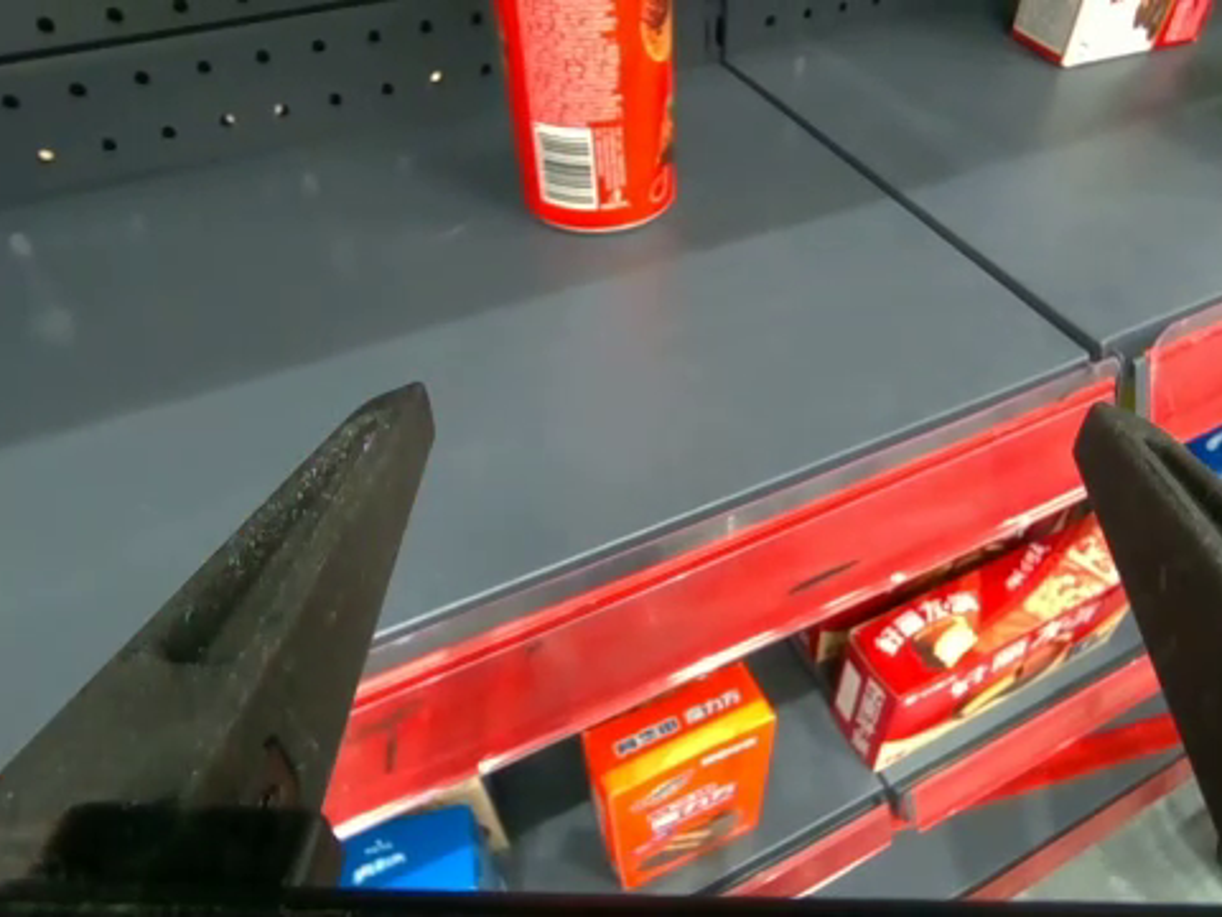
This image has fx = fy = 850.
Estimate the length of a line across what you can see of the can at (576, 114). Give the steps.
Physical size ≈ 6.0 cm
Opposite edges: (512, 116), (670, 113)
Apparent size = sqrt((670 - 512)^2 + (116 - 113)^2) = 158 px
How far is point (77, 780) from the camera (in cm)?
6.6
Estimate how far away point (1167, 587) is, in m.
0.10
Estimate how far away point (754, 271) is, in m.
0.33
